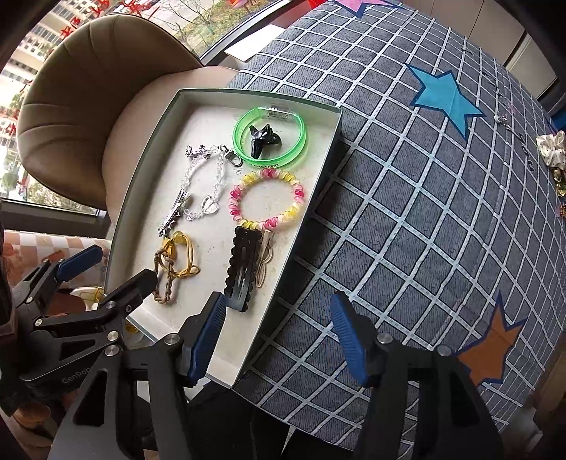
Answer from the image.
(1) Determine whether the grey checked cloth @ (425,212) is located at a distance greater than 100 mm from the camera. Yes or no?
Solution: yes
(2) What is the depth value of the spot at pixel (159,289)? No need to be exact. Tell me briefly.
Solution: Approximately 234 mm.
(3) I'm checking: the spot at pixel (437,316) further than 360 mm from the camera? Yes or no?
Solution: no
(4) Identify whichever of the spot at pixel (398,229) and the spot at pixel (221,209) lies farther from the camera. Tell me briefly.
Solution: Looks like the spot at pixel (221,209).
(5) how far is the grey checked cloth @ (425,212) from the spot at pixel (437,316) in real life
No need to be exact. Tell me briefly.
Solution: It comes to 108 mm.
